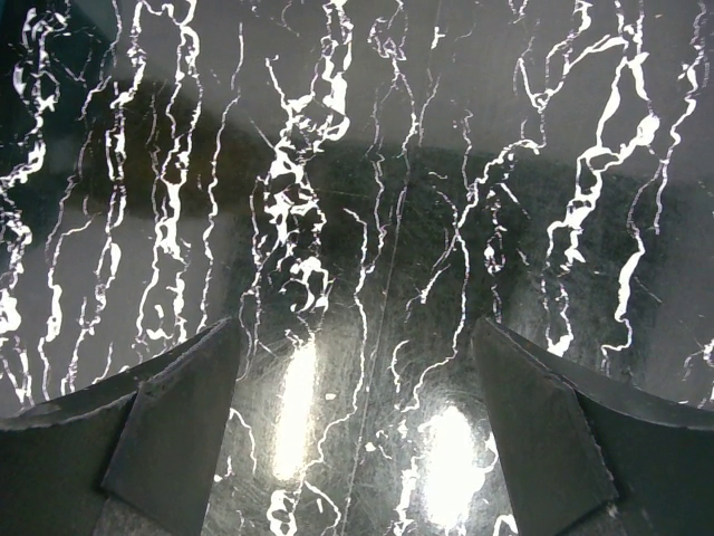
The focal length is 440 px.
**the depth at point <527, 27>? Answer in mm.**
307 millimeters

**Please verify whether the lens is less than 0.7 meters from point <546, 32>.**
yes

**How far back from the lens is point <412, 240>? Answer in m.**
0.327 meters

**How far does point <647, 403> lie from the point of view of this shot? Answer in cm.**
7.8 centimeters

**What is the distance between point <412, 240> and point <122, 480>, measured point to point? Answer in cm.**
27.1 centimeters

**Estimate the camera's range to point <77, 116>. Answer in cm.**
39.0 centimeters

